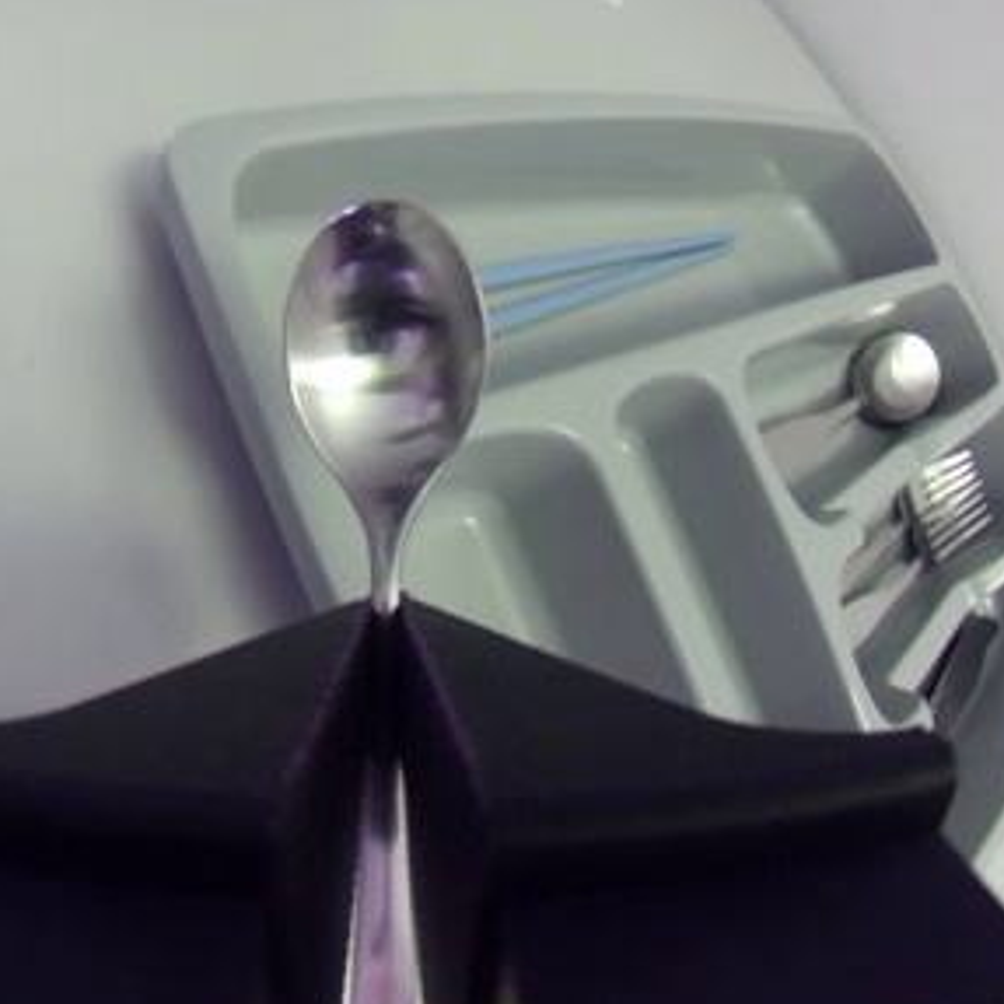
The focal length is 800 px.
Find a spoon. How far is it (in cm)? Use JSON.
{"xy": [351, 390], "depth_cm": 10.6}
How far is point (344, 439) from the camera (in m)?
0.106
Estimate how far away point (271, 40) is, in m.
0.245
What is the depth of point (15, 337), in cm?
16.5
